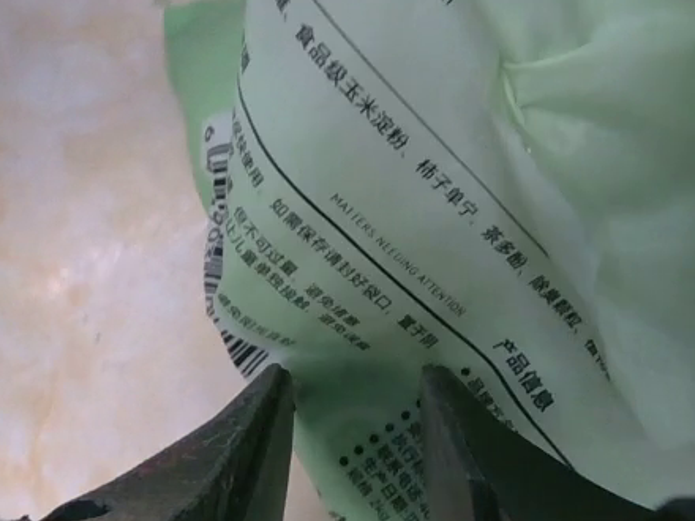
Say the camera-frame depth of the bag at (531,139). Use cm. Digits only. 10.6
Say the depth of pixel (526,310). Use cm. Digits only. 13.0
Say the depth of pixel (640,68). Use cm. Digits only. 9.6
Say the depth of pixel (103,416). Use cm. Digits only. 20.4
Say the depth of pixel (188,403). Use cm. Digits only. 20.4
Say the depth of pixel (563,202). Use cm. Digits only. 11.0
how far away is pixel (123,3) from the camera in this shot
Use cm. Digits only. 23.1
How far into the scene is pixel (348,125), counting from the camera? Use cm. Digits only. 11.9
